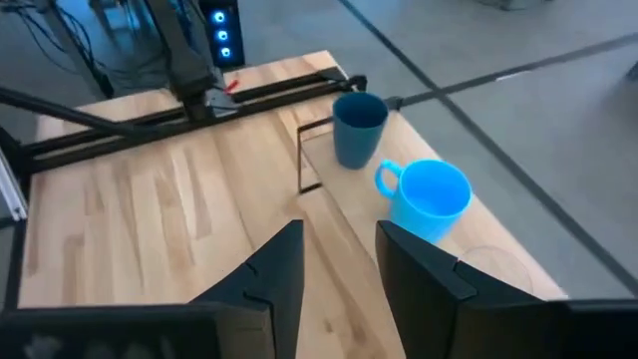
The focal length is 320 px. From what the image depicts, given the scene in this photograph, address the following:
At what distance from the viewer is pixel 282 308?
0.208 ft

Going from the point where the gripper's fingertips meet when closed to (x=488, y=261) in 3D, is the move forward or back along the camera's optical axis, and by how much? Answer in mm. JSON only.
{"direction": "forward", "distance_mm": 317}

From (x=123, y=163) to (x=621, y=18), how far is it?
161.73 inches

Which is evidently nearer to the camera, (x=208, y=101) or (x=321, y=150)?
(x=321, y=150)

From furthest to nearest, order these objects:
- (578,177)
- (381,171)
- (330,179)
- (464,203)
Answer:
(578,177) → (330,179) → (381,171) → (464,203)

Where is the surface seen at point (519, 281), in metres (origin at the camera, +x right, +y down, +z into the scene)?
(0.258, 0.131, 0.410)

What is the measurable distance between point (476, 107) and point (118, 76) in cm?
234.5

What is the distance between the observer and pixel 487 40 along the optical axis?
8.660ft

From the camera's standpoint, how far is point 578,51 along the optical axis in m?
2.568

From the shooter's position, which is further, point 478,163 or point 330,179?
point 478,163

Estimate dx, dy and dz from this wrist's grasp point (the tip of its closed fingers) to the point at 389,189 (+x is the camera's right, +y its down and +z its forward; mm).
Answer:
(91, -3, 354)

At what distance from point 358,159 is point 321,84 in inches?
17.21

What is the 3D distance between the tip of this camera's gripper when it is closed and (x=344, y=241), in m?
0.504

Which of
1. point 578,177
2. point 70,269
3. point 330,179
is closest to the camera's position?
point 330,179

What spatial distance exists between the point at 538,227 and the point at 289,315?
6.121 ft

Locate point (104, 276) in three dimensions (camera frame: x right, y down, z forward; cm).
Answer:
(-36.7, 16.7, 55.1)

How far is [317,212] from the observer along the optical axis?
64.0 centimetres

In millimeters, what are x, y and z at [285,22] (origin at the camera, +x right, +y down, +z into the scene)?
(-274, -1335, 2751)

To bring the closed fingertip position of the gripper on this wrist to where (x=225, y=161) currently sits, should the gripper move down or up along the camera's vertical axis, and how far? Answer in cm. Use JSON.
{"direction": "up", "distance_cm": 5.9}

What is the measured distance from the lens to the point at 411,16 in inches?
112.33

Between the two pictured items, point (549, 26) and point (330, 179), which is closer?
point (330, 179)

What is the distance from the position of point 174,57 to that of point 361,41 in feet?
7.267

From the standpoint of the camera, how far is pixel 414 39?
8.606ft

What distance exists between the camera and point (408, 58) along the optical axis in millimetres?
2460

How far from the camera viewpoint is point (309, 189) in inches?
26.42

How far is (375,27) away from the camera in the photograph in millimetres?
2733

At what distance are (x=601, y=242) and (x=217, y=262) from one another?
71.51 inches
